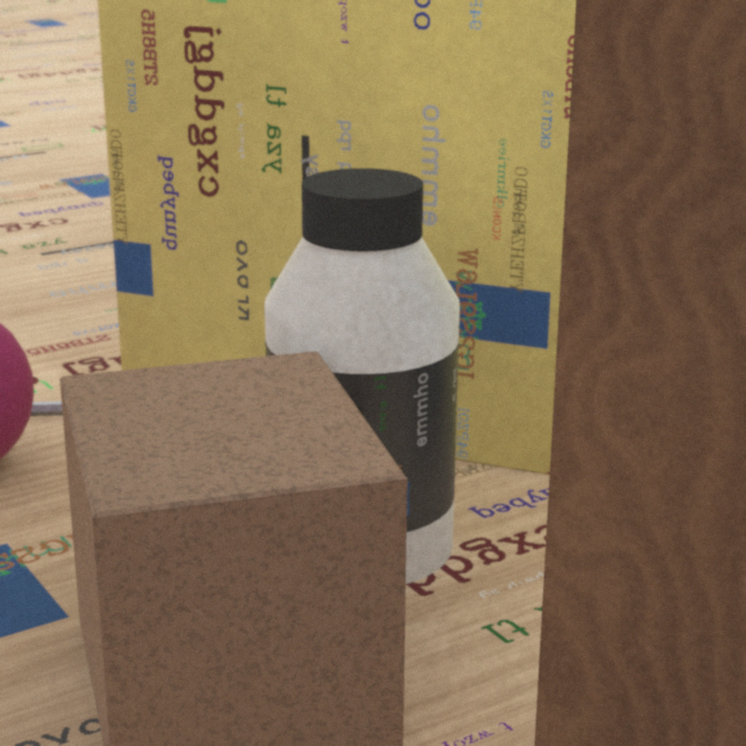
Next: depth of the spot at pixel [465, 83] minus depth of the spot at pixel [697, 356].
Answer: Around 20.4 cm.
So how far away from us is the box near [236, 556] in this picture?
Answer: Around 27.7 cm.
Which object has the greater depth, the spot at pixel [259, 362] or the spot at pixel [298, 154]?
Answer: The spot at pixel [298, 154].
How long would a straight line from the spot at pixel [298, 154] to the box near [236, 556] be?
Answer: Around 17.6 cm.
